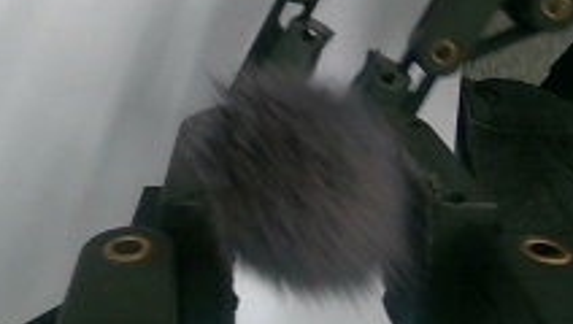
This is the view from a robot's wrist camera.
**Question:** does the spot at (547, 279) exceed 3 centimetres in distance from the camera
Write 1 for yes and 0 for no.
**Answer:** 1

**Question:** From the camera's point of view, which is nearer: the spot at (85, 6) or the spot at (228, 268)?
**Answer:** The spot at (228, 268).

**Question:** Measure the spot at (58, 257) to the spot at (355, 52), straight line. Report lengths in centimetres. No need to be exact. Spell it out.
**Answer:** Fourteen centimetres.

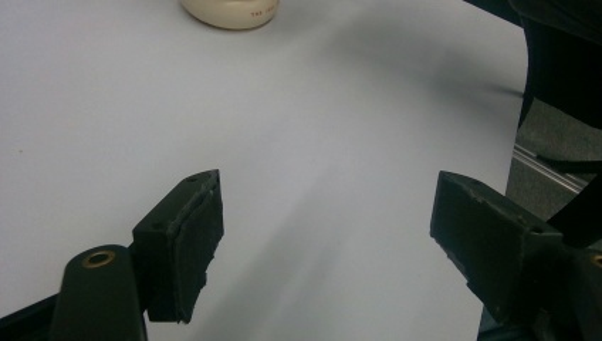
**Question:** does the spot at (528, 182) exceed 50 centimetres in distance from the camera
Write 1 for yes and 0 for no.
**Answer:** 1

**Question:** From the camera's point of view, which is nearer: the spot at (385, 291) or the spot at (523, 158)?
**Answer:** The spot at (385, 291).

**Question:** Measure the spot at (409, 239) to the spot at (70, 78), straight line. Report lengths in centimetres. No need to be exact. Spell it out.
**Answer:** Twenty-eight centimetres.

